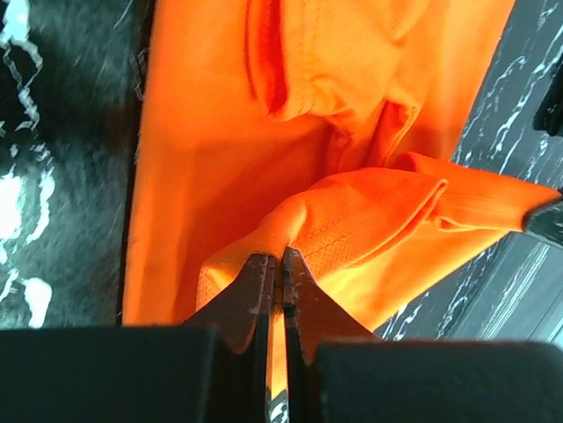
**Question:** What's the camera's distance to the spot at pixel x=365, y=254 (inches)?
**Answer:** 6.9

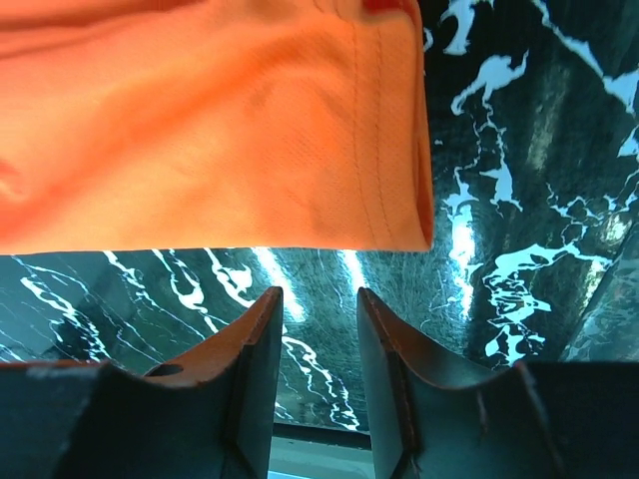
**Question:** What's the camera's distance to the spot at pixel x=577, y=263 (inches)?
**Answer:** 6.0

